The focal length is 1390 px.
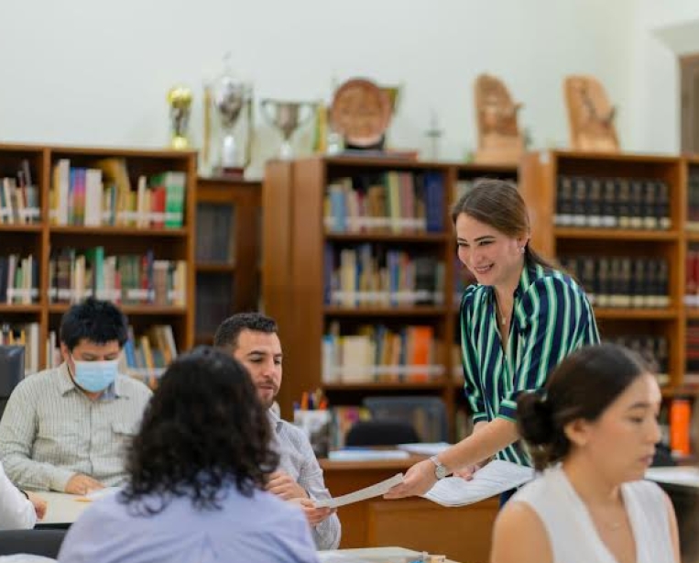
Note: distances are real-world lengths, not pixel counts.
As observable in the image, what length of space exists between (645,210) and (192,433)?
21.6 ft

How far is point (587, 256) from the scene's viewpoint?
8.53m

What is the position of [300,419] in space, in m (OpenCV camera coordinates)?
(-0.21, 0.58, 5.85)

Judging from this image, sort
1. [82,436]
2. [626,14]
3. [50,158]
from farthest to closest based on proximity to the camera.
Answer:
[626,14] → [50,158] → [82,436]

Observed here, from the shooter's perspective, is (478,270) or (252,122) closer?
(478,270)

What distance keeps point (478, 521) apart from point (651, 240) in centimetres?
361

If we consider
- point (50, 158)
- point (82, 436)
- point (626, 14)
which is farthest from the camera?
point (626, 14)

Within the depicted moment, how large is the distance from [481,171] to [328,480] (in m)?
3.52

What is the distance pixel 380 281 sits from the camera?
850cm

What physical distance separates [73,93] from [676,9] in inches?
163

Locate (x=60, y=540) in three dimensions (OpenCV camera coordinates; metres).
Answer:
(-0.69, 0.62, 3.31)

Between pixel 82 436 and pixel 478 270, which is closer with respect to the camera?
pixel 478 270

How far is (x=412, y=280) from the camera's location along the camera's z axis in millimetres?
8554

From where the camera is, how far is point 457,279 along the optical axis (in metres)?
8.64

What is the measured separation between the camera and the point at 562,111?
9.82 meters

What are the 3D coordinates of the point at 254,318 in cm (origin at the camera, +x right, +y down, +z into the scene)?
(-28, 11, 405)

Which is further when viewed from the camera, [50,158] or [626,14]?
[626,14]

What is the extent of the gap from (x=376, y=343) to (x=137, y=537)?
246 inches

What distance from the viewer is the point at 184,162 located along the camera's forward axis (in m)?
7.98

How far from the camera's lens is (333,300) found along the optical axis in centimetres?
837

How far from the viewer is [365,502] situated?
5584 mm

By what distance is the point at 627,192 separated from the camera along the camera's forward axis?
8413 millimetres

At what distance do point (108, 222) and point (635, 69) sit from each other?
4291 mm
